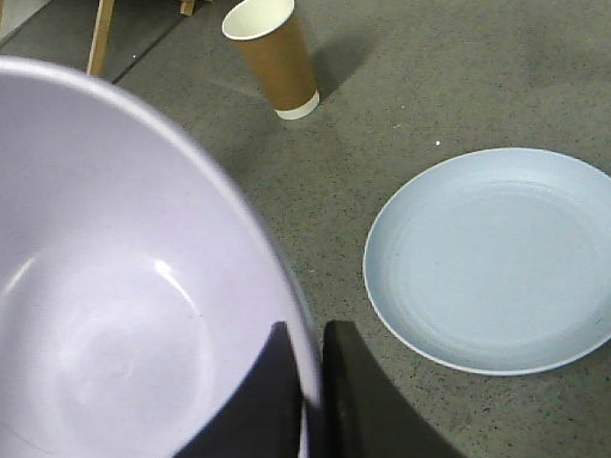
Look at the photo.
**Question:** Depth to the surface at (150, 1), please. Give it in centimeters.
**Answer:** 111.1 cm

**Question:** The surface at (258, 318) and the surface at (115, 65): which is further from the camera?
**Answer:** the surface at (115, 65)

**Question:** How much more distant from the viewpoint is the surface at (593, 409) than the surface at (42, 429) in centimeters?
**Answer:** 25.2 cm

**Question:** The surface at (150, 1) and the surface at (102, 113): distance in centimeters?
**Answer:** 108.8 cm

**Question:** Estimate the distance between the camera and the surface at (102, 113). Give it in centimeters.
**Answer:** 12.9 cm

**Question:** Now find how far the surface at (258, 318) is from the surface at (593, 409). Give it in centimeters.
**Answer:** 35.7 cm

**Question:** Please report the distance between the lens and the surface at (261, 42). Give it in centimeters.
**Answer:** 63.9 cm

